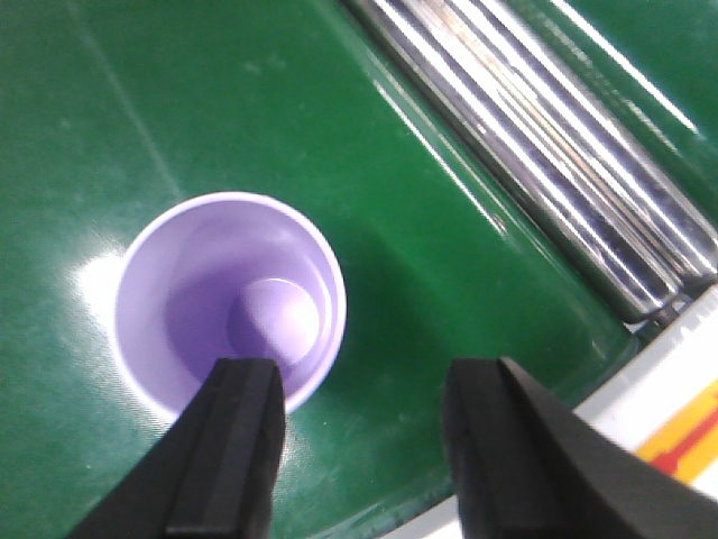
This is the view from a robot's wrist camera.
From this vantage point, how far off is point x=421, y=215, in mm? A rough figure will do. about 298 millimeters
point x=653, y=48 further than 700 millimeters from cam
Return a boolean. false
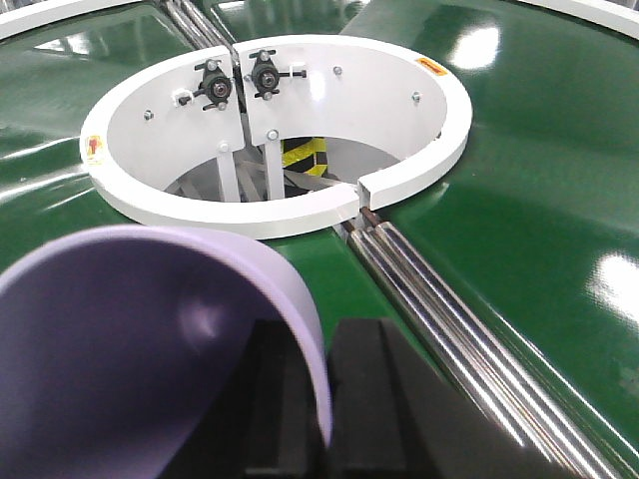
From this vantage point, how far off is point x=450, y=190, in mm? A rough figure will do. about 713 millimeters
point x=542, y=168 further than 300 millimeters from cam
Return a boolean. true
